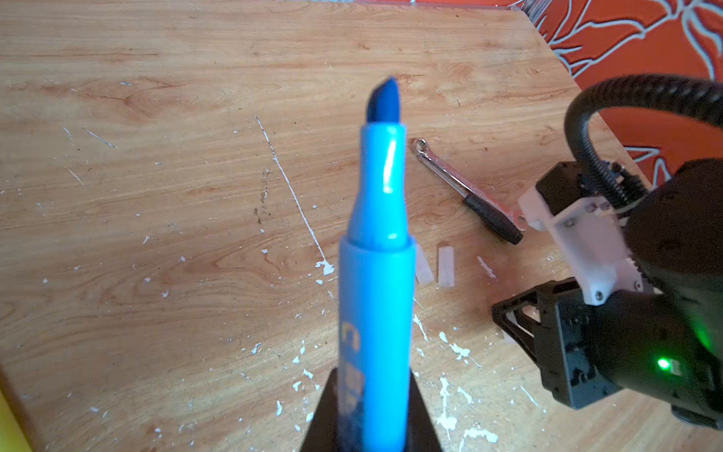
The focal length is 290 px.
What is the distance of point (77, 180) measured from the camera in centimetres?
24.2

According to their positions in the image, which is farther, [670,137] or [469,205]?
[670,137]

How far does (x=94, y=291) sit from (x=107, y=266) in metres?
0.02

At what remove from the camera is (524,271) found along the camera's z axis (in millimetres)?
323

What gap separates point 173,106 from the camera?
29.0 cm

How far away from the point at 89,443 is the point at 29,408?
43mm

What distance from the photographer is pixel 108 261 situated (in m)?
0.23

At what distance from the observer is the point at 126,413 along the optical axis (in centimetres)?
19.6

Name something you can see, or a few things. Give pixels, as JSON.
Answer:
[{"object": "blue pen", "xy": [375, 327]}]

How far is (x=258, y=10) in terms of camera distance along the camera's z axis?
14.76 inches

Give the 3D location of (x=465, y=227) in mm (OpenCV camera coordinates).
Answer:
(119, 1, 326)

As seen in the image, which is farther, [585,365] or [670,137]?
[670,137]

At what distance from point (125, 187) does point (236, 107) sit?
12.8cm

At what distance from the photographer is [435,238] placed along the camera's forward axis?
1.015 feet

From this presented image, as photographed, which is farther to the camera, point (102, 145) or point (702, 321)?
point (102, 145)

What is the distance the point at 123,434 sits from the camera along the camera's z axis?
0.19 metres

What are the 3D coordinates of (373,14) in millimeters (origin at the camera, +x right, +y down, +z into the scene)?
(19, -307, 436)

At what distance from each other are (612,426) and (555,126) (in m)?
0.38
